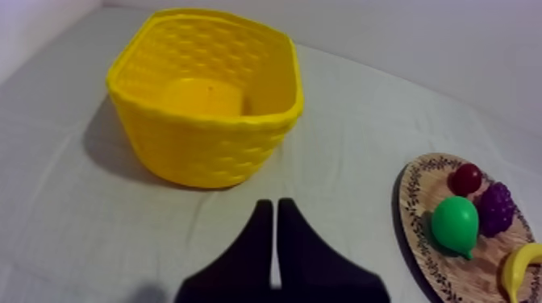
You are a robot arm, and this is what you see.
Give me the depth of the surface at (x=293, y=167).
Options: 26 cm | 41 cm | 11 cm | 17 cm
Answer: 41 cm
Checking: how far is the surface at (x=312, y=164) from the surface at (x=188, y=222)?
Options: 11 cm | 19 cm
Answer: 19 cm
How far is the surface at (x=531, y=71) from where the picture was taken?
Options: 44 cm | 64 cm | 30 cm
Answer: 64 cm
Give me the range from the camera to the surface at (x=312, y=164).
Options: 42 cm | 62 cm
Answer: 42 cm
